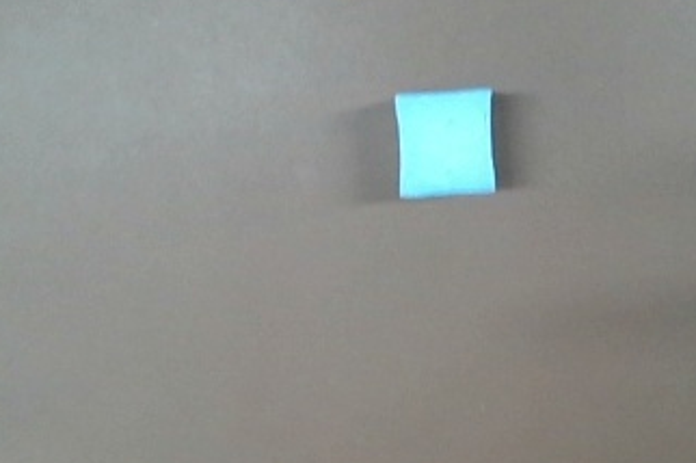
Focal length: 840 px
Question: What is the distance between the camera and the blue block @ (446,124)?
Answer: 0.536 m

Question: Would you mind estimating how wide the blue block @ (446,124) is?
Answer: 0.058 m

